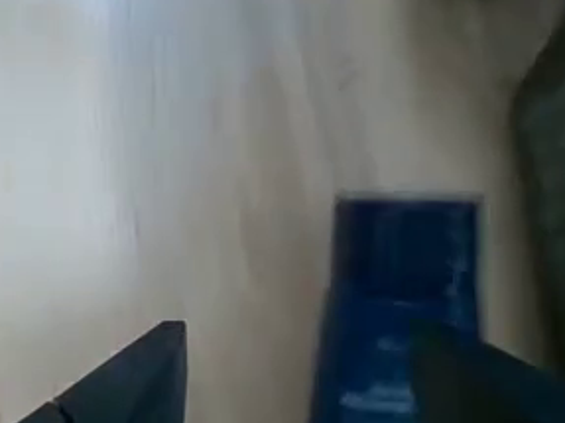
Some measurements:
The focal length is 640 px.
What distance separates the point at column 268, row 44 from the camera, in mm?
145 mm
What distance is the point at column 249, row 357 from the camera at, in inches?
5.4 in
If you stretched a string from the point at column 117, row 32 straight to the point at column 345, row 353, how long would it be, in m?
0.085 m
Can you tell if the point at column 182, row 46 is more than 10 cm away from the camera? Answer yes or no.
yes
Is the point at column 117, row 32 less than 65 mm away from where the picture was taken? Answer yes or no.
no
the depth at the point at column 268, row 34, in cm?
14.6 cm
